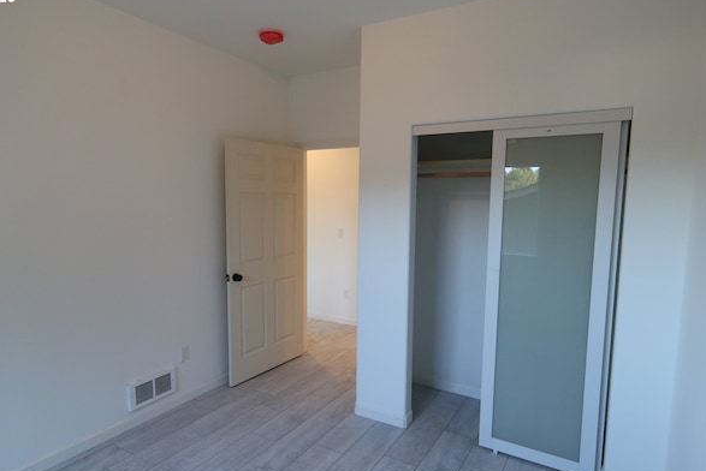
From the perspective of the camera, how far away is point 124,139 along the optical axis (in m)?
2.62

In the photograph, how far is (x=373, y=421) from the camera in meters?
2.88

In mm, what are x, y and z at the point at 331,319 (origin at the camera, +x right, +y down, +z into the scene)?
(-288, 1103, 5299)

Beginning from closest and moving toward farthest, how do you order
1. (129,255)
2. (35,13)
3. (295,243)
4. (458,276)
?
(35,13), (129,255), (458,276), (295,243)

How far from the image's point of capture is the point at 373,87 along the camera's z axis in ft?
9.01

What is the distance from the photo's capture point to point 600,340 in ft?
7.28

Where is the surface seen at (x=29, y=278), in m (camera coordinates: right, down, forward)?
(-1.77, 0.23, 2.17)

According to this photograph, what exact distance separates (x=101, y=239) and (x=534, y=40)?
2.81 meters

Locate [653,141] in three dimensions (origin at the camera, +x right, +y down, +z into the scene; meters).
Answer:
(1.47, -0.46, 2.01)

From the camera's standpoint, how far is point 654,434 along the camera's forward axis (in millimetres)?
2074

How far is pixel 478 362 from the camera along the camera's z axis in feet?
10.6

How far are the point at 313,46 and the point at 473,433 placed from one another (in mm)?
3034

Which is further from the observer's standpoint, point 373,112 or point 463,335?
point 463,335

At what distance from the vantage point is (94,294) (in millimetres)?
2481

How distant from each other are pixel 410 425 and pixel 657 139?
2254 mm

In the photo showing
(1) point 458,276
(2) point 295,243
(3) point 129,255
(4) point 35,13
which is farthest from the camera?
(2) point 295,243

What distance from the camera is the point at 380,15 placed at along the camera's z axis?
2.58 metres

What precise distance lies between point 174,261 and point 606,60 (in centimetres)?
298

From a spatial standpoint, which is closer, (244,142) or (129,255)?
(129,255)

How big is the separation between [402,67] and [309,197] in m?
2.86

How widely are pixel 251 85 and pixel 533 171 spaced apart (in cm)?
248

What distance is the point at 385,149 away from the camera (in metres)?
2.73

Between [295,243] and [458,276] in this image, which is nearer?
[458,276]
